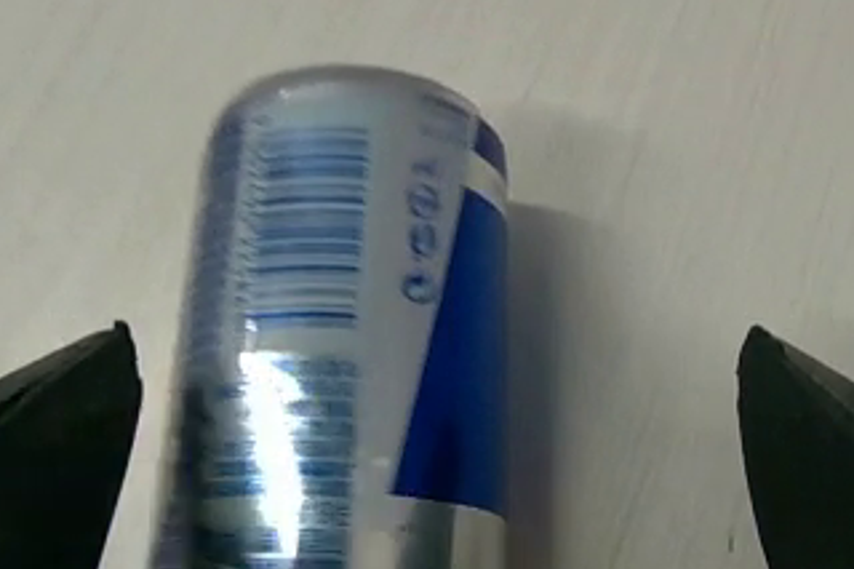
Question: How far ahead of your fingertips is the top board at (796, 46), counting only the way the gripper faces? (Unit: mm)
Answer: 79

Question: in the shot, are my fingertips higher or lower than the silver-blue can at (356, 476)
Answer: higher

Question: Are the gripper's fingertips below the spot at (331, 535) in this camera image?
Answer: no

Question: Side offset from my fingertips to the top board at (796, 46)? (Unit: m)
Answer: 0.069 right

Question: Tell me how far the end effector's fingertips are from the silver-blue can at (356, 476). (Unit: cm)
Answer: 2.7

